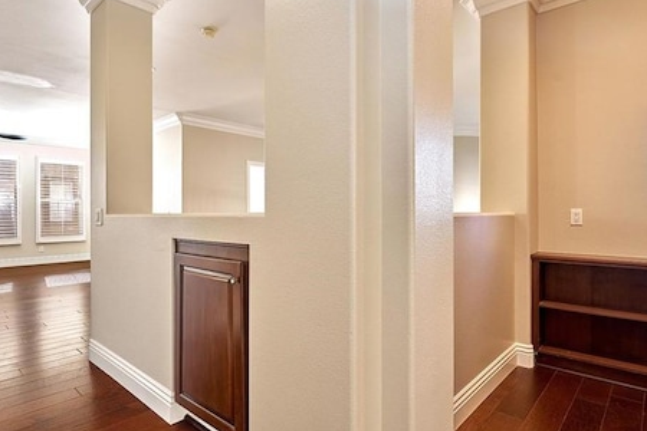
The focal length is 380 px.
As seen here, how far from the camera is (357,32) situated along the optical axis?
3.86ft

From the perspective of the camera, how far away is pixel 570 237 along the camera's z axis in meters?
2.72

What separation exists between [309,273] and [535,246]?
2.14 meters

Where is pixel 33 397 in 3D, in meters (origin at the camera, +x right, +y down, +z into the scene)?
(-1.66, 1.04, 2.12)

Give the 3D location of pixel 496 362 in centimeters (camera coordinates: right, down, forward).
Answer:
(104, 89, 238)

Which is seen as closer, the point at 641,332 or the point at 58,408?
the point at 58,408

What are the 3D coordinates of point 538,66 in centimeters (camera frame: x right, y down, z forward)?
(153, -107, 280)

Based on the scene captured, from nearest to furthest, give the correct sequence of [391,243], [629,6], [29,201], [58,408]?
[391,243], [58,408], [629,6], [29,201]

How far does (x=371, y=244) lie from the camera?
121 centimetres

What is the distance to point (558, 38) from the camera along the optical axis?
274 centimetres

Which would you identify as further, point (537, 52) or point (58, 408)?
point (537, 52)

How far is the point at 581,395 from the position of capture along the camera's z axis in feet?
7.38

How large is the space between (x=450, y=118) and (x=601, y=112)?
6.13 feet

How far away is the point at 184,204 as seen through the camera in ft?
20.6

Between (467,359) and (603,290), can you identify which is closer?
(467,359)

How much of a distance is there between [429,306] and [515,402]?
1.35 meters

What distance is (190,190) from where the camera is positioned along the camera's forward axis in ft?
21.0

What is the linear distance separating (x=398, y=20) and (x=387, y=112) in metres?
0.28

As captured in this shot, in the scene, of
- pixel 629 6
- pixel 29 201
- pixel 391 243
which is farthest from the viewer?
pixel 29 201

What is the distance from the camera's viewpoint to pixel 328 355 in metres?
1.23

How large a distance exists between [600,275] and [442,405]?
1.93m

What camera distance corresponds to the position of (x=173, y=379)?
6.29 feet

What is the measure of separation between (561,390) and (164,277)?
2.35 metres
